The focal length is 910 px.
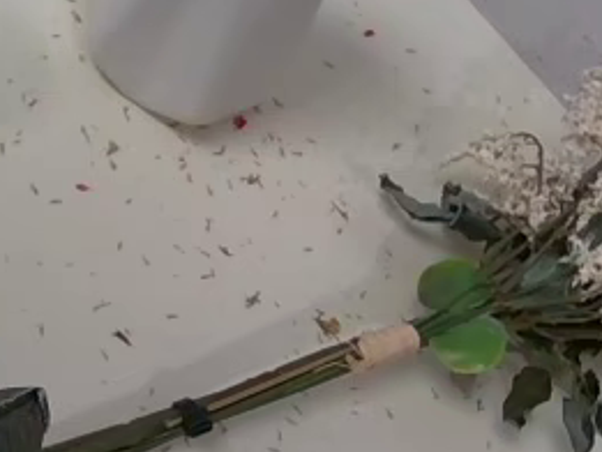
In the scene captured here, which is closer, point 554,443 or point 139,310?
point 139,310

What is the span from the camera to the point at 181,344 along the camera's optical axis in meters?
0.288

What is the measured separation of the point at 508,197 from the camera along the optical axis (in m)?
0.345

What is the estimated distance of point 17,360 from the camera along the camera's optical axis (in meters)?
0.259

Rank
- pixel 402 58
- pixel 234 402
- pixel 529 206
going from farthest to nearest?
pixel 402 58, pixel 529 206, pixel 234 402

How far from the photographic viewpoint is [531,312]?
314 millimetres

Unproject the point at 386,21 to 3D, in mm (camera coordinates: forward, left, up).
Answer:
(411, -37, 88)

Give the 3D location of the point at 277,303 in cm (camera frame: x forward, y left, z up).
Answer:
(31.4, 0.8, -2.7)

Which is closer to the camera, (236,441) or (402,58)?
(236,441)

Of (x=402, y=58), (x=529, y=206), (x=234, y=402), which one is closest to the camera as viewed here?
(x=234, y=402)

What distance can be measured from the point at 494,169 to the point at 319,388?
0.110 metres

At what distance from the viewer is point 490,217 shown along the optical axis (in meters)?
0.347

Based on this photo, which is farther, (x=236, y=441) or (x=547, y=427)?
(x=547, y=427)

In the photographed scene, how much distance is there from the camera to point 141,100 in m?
0.313

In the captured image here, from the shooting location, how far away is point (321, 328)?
12.56 inches

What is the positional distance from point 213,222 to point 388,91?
0.379ft

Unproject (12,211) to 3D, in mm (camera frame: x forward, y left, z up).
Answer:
(279, 89, 4)

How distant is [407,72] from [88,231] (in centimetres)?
17.4

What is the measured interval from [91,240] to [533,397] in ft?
0.560

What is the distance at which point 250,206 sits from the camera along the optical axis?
0.327 m

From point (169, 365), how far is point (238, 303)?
36 millimetres

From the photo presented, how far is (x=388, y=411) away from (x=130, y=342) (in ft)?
0.318

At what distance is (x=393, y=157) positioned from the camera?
1.231 feet
